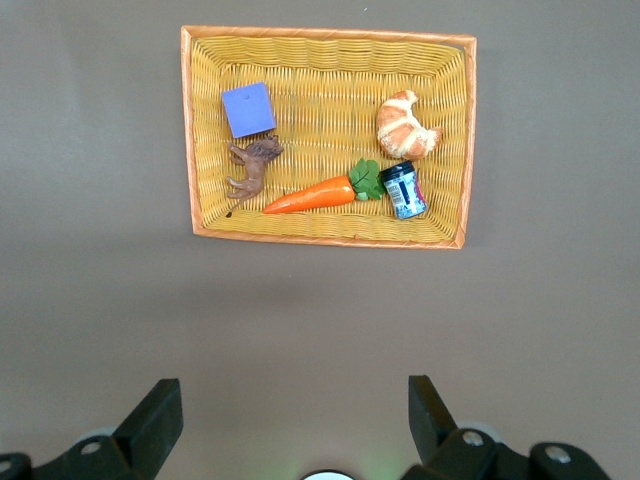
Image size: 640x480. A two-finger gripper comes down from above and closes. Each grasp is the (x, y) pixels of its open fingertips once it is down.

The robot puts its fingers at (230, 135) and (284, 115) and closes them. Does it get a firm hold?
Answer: Yes

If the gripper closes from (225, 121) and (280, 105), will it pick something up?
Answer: Yes

